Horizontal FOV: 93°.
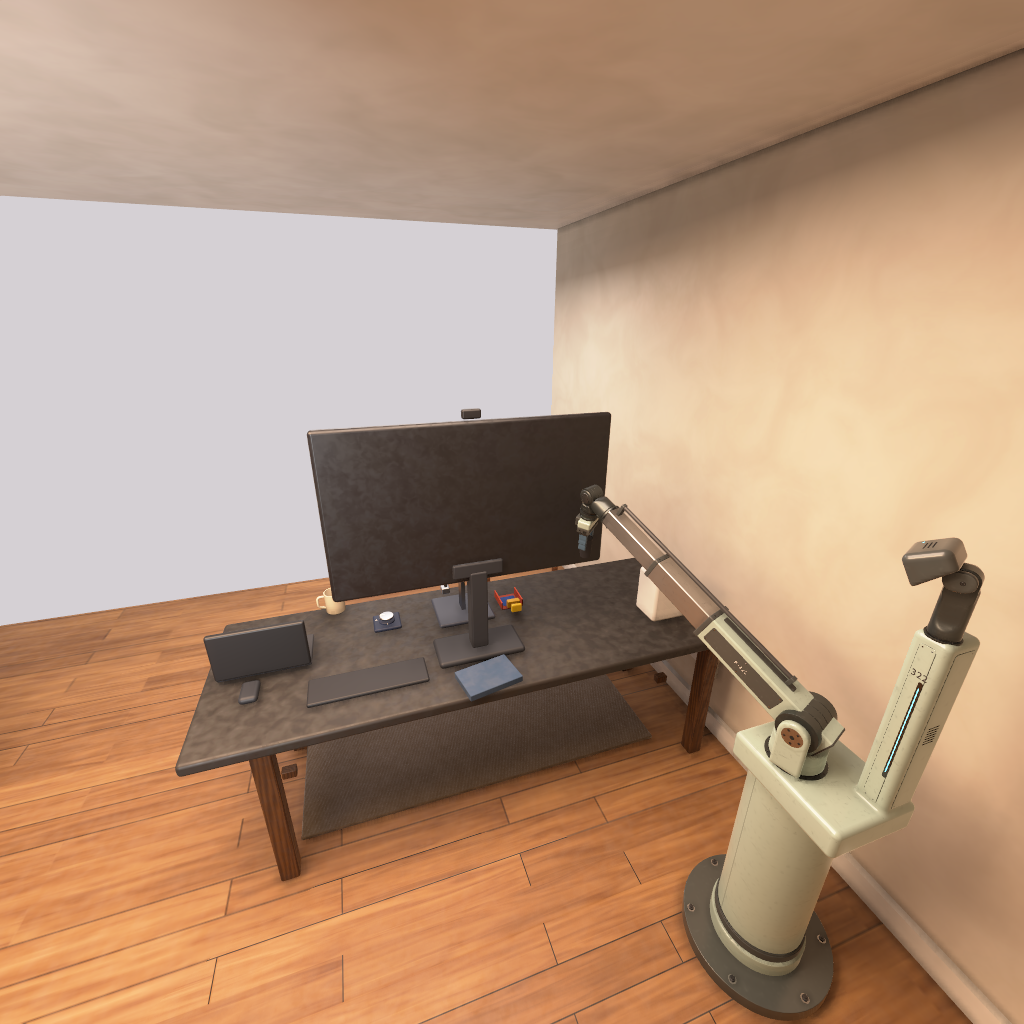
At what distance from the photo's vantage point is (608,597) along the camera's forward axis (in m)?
2.422

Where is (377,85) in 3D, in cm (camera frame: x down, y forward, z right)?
(-121.9, 138.7, -38.4)

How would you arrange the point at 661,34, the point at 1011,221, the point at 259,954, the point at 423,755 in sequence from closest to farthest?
the point at 661,34
the point at 1011,221
the point at 259,954
the point at 423,755

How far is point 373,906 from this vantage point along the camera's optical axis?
180.8 cm

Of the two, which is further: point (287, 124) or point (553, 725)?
point (553, 725)

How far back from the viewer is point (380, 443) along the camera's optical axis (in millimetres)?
1597

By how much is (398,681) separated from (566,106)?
2.028 m

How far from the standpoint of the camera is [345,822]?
2.088m

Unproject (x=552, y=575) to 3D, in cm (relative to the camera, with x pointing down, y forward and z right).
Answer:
(34.3, 262.5, 21.9)

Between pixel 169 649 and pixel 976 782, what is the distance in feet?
13.233

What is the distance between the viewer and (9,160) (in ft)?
6.838

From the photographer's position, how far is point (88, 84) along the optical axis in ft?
4.557

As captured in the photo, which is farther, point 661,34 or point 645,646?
point 645,646

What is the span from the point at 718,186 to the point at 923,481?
4.997 feet

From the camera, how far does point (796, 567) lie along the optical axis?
197.7 cm

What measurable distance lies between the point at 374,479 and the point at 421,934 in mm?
1621

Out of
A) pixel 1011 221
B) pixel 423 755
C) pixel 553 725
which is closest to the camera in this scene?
pixel 1011 221

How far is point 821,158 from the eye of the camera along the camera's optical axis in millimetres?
1683

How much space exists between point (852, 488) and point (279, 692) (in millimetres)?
2202

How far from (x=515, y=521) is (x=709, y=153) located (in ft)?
5.501

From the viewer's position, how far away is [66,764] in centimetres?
237.2

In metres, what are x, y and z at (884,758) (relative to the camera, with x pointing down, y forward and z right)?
(0.614, 1.209, 0.928)

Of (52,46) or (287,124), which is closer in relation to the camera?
(52,46)
